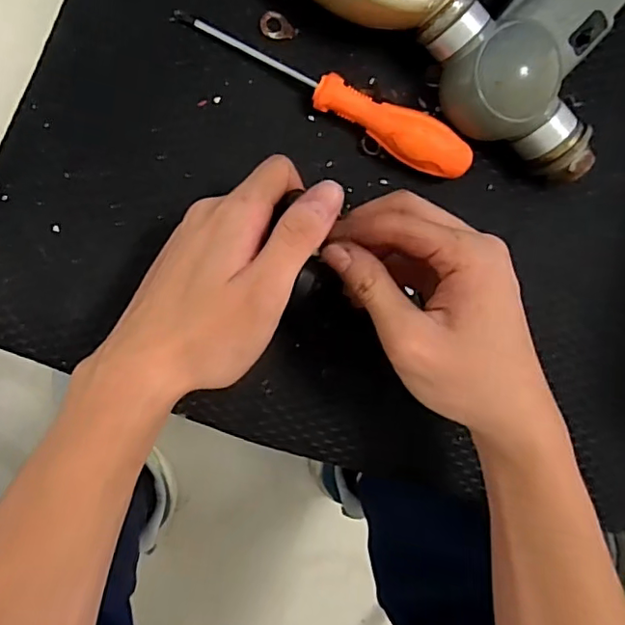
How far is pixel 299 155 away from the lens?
342 millimetres

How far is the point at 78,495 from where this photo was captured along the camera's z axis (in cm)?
22.7

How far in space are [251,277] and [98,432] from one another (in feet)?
0.290

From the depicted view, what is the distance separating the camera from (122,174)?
0.312 m

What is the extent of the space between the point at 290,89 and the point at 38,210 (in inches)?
6.72

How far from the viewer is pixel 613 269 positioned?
0.385 metres

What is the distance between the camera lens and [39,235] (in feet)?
1.009

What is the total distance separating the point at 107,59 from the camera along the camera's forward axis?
0.308m

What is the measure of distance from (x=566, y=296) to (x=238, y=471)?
1.947 ft

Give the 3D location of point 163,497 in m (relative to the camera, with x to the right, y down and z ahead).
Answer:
(-0.187, 0.224, 0.706)

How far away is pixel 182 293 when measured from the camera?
0.241m

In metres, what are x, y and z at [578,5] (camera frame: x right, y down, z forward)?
(0.166, -0.193, 0.335)

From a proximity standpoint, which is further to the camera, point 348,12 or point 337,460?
point 337,460

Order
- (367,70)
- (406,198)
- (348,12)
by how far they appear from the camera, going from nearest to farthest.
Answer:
1. (406,198)
2. (348,12)
3. (367,70)

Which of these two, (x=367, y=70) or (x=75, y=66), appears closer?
(x=75, y=66)

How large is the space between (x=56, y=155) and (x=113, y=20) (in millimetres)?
91

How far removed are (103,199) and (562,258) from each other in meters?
0.299

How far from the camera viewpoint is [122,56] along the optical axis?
0.309m

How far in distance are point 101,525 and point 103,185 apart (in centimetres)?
18.1

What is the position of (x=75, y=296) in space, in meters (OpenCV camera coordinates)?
(-0.138, -0.010, 0.313)

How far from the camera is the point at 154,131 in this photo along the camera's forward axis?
31.6 cm

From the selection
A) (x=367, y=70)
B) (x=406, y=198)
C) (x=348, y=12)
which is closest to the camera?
(x=406, y=198)
